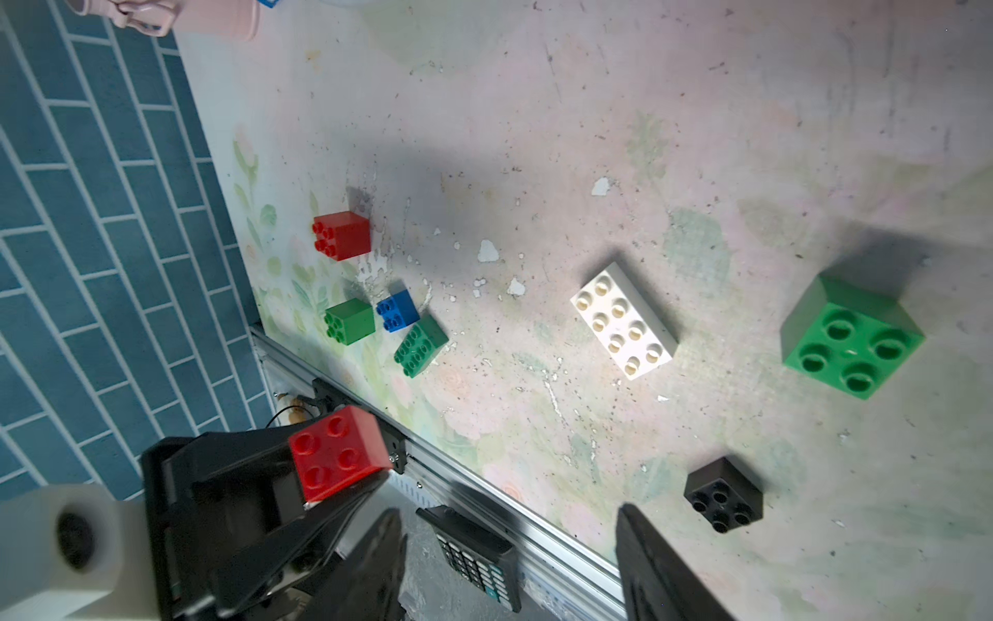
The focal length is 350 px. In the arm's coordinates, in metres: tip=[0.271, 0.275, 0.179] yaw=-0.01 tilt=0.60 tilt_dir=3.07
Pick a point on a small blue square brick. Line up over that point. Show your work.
Small blue square brick: at (397, 311)
Spot straight below the gripper: (648, 317)
Error right in the picture ≈ -0.226 m
Error up in the picture ≈ -0.050 m
Picture right, in the arm's axes = (cos(yaw), sin(yaw)) = (cos(-0.01), sin(-0.01)) = (1.000, -0.010)
Picture up, in the arm's axes = (-sin(yaw), cos(yaw)) = (0.010, 1.000)
Move = error right · picture right + error up · picture up = -0.226 · (1.000, -0.010) + (-0.050) · (0.010, 1.000) = (-0.227, -0.048) m
Goal = tip + move = (0.271, 0.275) + (-0.227, -0.048) = (0.044, 0.227) m
Length of the move = √((-0.227)² + (-0.048)²) = 0.232 m
Lined up to begin with (within 0.02 m)? 0.232 ≥ 0.02, so no
